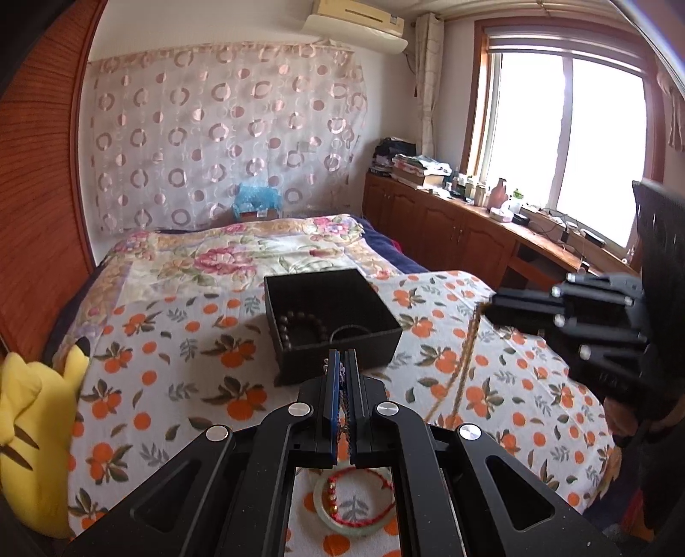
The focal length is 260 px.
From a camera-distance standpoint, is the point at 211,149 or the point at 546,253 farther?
the point at 211,149

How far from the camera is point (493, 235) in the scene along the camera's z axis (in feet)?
4.149

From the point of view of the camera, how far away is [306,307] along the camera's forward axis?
0.352 metres

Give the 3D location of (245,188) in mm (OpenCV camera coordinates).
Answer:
(-767, -819, 1882)

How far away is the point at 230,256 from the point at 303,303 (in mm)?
893

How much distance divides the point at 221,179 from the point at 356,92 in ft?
4.366

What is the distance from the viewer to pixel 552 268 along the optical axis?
3.481ft

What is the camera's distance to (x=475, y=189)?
5.282ft

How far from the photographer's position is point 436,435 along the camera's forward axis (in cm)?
7.1

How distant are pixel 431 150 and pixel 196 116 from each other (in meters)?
1.910

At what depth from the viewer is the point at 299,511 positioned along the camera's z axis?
0.502 ft

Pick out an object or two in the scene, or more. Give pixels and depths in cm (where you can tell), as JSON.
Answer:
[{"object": "dark bead bracelet", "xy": [300, 323]}, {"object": "red cord", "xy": [355, 501]}, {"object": "black open box", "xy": [332, 319], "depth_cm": 35.1}, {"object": "yellow plush toy", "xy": [30, 428]}, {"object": "floral quilt", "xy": [239, 257], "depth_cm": 109.4}]

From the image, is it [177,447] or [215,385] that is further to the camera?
[215,385]

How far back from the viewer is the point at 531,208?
1.338 m

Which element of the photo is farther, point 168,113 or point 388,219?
point 388,219

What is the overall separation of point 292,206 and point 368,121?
3.371ft

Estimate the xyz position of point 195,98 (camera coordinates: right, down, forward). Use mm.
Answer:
(-1055, -1393, 1296)

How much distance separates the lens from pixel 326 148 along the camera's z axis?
194.9 centimetres
